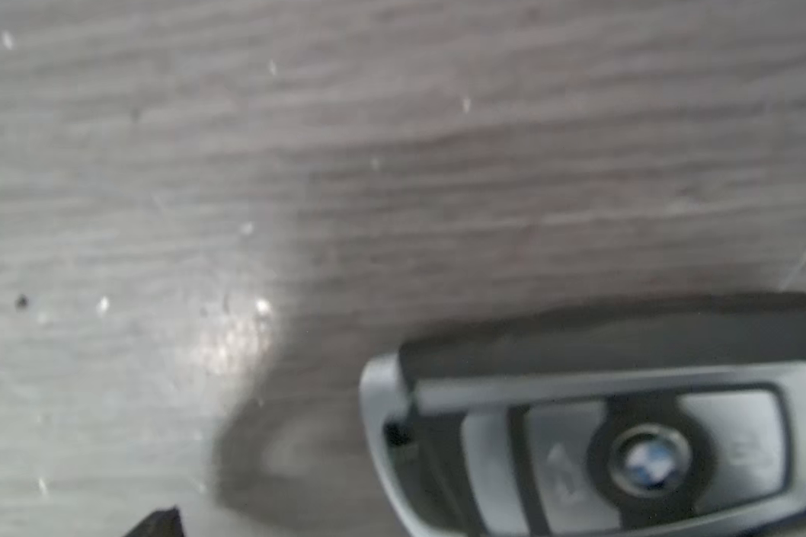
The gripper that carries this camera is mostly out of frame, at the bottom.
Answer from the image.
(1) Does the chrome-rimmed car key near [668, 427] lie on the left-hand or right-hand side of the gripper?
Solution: right
